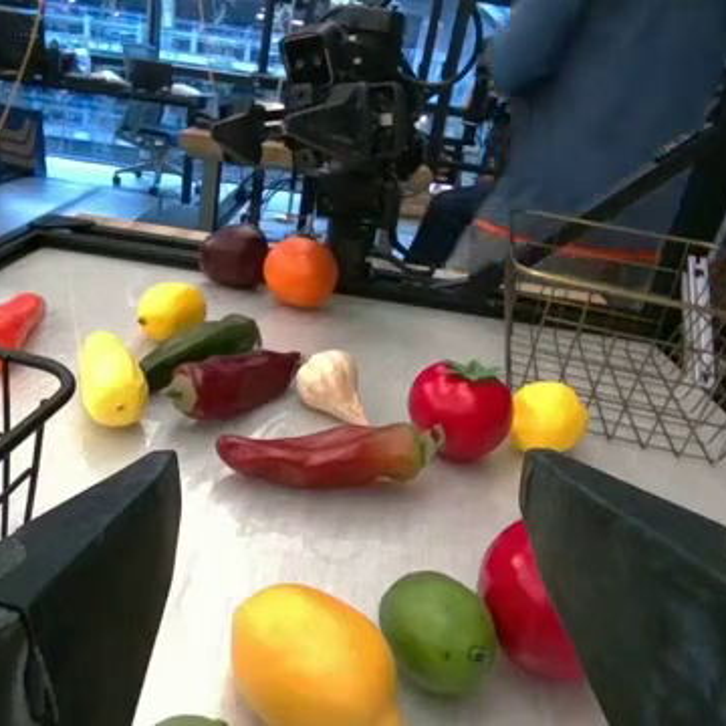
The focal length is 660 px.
**If the long red pepper located at x=345, y=456 were slid straight toward the red tomato located at x=460, y=400, would it move left or right across the image?**
right

**Should a gripper that must stay clear of the red tomato located at x=460, y=400 avoid moving left from the long red pepper located at x=345, y=456, as seen by the camera?**
no

